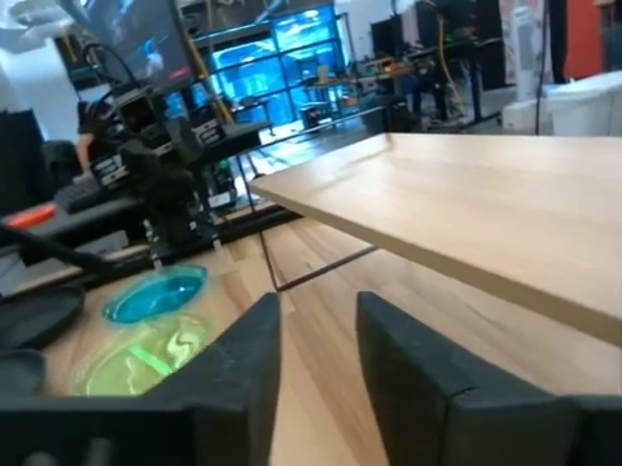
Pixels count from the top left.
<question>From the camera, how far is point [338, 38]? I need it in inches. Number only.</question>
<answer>179.1</answer>
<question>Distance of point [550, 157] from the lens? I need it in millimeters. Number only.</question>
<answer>299</answer>
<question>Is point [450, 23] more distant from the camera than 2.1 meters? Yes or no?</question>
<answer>yes</answer>
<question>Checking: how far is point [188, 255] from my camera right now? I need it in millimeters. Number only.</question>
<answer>716</answer>
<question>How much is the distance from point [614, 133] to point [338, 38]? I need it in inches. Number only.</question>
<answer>113.4</answer>
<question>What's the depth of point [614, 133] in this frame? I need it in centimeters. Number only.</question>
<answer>262.0</answer>
